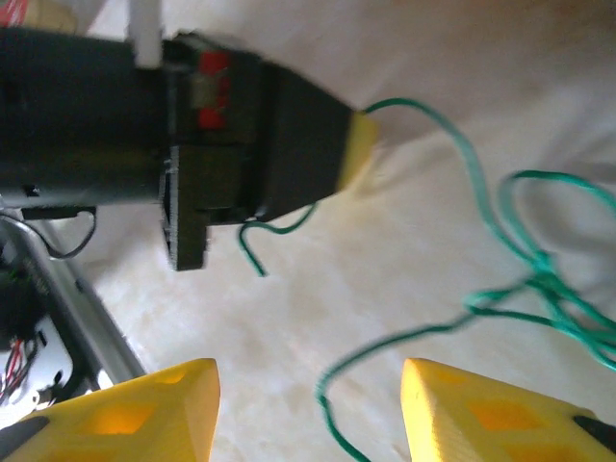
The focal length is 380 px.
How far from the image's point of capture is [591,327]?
13.5cm

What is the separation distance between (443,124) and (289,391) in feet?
0.48

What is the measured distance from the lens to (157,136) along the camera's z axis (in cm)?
11.4

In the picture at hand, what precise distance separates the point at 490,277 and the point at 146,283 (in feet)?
0.66

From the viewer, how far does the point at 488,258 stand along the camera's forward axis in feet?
0.51

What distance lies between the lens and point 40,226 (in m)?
0.32

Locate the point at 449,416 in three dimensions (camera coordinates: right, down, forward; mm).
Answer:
(25, 32, 66)

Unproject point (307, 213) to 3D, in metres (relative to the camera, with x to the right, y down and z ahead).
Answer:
(0.000, -0.011, 0.197)

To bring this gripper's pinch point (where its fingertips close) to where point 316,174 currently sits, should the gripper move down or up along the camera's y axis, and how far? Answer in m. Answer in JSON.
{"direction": "up", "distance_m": 0.059}

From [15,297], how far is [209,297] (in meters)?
0.17

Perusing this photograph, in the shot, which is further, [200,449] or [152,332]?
[152,332]

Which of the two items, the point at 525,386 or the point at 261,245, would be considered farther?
the point at 261,245

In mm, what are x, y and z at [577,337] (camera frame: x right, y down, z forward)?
(97, 37, 135)

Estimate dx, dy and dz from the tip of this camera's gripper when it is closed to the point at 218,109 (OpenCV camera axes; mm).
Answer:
(-24, -69, 8)

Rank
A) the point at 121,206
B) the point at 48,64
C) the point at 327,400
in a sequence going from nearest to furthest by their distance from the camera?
the point at 48,64 → the point at 327,400 → the point at 121,206

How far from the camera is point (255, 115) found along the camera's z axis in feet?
0.35

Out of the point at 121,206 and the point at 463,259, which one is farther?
the point at 121,206

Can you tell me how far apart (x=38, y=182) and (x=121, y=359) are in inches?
6.79

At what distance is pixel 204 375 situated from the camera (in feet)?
0.27

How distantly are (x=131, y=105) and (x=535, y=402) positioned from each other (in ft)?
0.40

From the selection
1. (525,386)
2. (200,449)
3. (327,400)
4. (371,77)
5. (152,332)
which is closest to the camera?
(200,449)

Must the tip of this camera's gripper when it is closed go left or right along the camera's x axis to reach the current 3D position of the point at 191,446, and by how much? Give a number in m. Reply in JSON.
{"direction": "left", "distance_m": 0.023}

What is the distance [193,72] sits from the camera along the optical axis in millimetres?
96

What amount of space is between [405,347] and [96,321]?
21.3 centimetres

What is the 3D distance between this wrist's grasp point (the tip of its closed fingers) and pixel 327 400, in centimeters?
9.2

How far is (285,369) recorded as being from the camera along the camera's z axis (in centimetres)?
18.8

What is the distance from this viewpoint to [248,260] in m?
0.21
